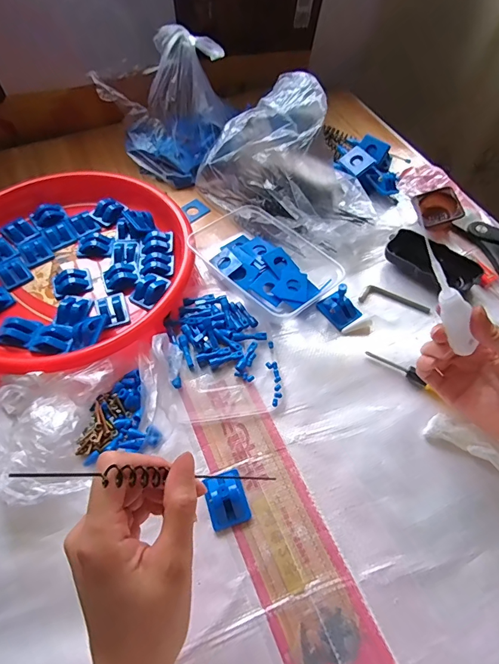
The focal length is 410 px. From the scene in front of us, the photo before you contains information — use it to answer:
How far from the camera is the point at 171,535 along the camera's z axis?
226mm

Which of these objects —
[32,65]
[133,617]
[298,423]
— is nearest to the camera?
[133,617]

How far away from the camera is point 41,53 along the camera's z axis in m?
0.643

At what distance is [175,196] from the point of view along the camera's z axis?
60.1cm

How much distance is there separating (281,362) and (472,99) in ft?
3.243

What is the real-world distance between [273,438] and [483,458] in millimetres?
191

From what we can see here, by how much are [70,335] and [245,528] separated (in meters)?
0.266

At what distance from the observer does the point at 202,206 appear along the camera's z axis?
576mm

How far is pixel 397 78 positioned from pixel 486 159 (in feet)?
1.104

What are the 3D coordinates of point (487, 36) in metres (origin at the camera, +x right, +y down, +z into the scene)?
(0.526, -0.653, 0.899)

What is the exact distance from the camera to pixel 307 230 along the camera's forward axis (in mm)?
507

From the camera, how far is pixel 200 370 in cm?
43.2

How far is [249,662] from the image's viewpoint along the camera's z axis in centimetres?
29.8

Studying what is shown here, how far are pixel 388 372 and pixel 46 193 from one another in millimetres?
503

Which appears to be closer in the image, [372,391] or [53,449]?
[53,449]

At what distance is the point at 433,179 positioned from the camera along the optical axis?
23.56 inches

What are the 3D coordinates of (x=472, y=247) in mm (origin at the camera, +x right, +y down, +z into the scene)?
(290, -110, 529)

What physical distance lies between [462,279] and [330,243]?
0.163 metres

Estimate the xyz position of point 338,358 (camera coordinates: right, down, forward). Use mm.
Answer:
(95, 29, 439)

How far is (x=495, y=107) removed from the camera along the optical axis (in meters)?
1.016

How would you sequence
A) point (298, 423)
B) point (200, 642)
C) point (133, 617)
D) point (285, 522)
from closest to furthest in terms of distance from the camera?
point (133, 617)
point (200, 642)
point (285, 522)
point (298, 423)

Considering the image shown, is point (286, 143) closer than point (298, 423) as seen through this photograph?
No

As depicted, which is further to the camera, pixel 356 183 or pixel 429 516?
pixel 356 183
